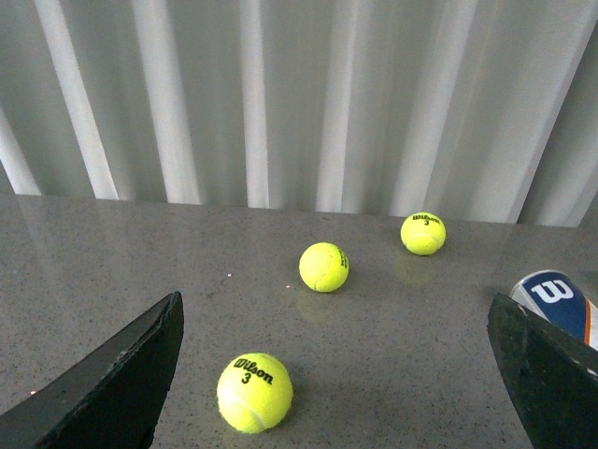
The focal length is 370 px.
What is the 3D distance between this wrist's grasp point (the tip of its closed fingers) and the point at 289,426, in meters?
0.293

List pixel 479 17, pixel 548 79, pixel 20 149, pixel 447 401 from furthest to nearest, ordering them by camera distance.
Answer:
pixel 20 149 → pixel 548 79 → pixel 479 17 → pixel 447 401

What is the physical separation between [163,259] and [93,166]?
26.8 cm

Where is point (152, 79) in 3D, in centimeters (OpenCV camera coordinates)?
(-23.2, -23.9, 58.8)

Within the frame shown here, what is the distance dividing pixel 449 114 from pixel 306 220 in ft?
0.982

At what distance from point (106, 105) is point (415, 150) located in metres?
0.530

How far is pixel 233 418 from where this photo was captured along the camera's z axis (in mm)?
312

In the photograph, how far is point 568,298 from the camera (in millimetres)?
367

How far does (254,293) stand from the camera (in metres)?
0.502

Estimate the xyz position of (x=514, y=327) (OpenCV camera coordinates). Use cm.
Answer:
(5.2, 2.3, 8.8)

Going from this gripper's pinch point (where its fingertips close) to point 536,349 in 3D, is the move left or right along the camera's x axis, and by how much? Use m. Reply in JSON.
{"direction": "right", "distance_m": 0.043}

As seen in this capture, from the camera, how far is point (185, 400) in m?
0.361

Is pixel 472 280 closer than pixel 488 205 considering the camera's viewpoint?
Yes

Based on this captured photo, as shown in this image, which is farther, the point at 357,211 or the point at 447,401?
the point at 357,211

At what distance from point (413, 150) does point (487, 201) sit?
18.6 centimetres

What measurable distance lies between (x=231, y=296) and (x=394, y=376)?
224 mm

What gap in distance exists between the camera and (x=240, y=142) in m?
0.662

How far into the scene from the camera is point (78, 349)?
1.332 feet

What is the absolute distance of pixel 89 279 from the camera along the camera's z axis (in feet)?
1.661

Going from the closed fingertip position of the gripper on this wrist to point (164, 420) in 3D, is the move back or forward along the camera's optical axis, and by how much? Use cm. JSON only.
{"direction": "forward", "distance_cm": 24.1}

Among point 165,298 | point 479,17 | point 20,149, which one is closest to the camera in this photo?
point 165,298

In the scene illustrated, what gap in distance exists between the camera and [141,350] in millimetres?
77

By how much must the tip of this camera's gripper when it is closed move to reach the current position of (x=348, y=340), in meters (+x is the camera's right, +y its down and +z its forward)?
(0.050, 0.109, 0.337)

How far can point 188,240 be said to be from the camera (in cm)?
60.1

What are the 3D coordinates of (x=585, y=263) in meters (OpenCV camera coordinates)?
(0.480, 0.056, 0.618)

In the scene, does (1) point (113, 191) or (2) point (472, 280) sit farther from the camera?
(1) point (113, 191)

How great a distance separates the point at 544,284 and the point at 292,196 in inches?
17.69
